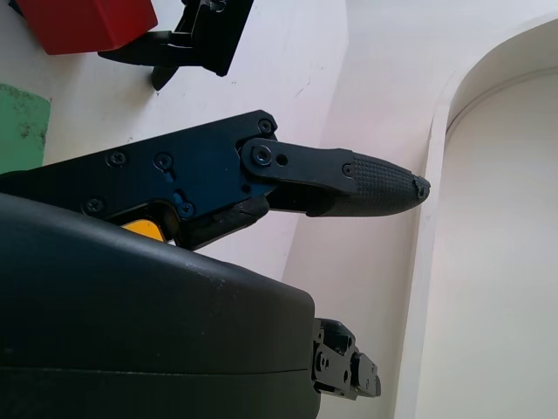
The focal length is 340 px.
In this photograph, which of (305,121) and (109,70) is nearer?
(109,70)

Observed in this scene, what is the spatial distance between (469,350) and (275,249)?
492 mm

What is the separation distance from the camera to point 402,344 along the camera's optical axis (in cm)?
67.0

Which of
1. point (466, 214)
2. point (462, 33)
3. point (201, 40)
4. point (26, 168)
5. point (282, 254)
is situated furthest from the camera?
point (462, 33)

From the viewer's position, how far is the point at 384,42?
1.130m

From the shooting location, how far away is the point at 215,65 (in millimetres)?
205

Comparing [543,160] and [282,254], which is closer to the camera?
[282,254]

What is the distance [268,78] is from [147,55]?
12.08 inches

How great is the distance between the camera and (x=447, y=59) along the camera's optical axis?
3.542 feet

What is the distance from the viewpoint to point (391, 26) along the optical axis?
1158 millimetres

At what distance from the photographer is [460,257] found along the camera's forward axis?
845 mm

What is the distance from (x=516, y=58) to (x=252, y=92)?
0.932 metres

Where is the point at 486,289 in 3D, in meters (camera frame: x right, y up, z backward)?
(0.464, -0.183, -0.790)

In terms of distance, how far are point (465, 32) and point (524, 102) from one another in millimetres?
305

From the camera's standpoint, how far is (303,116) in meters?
0.686

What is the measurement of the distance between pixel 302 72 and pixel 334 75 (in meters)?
0.272

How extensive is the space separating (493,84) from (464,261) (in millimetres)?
608

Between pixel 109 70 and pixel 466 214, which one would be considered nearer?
pixel 109 70

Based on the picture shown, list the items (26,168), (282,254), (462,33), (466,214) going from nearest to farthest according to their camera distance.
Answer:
(26,168), (282,254), (466,214), (462,33)

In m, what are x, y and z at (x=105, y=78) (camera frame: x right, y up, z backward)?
(-0.122, 0.088, -0.229)

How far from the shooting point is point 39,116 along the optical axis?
0.144 meters

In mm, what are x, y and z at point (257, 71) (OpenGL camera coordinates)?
(-38, 183, -451)

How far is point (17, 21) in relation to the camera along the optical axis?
174 mm
